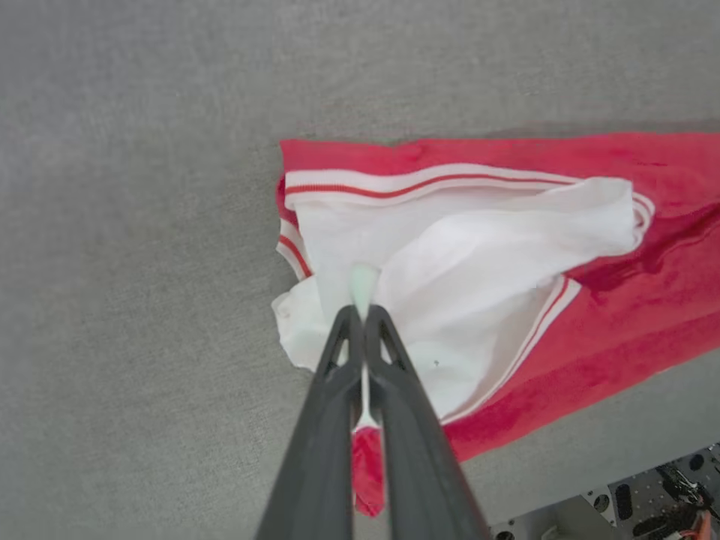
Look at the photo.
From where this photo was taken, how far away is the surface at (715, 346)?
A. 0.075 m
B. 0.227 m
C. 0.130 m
B
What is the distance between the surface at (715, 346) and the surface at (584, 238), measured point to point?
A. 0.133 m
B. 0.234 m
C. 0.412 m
A
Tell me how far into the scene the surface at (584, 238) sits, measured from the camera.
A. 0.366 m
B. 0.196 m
B
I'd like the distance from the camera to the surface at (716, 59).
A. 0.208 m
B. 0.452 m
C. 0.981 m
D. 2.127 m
A
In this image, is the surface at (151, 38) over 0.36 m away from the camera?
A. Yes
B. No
B
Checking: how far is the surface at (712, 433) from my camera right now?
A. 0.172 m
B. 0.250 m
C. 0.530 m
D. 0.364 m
B
